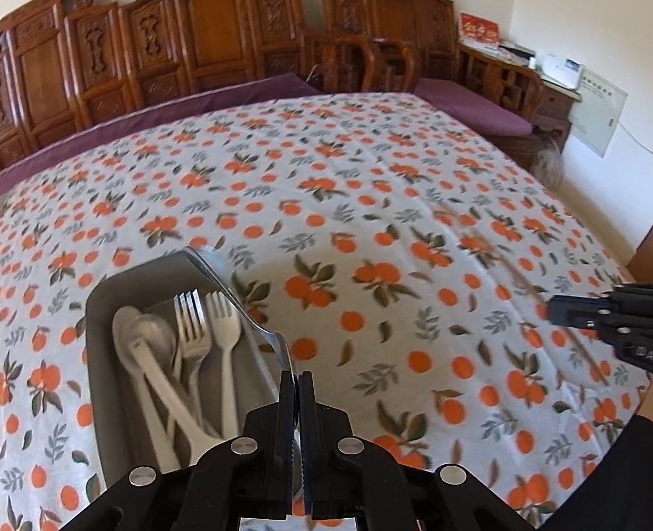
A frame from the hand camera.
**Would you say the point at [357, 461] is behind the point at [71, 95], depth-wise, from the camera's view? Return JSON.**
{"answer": false}

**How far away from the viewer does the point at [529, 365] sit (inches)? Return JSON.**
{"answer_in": 10.1}

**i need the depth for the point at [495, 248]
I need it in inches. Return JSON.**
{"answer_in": 14.2}

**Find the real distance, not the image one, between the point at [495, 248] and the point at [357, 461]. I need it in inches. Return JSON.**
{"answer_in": 14.2}

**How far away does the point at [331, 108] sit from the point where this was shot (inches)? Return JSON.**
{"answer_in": 24.9}

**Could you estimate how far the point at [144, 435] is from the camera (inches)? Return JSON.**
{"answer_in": 7.6}

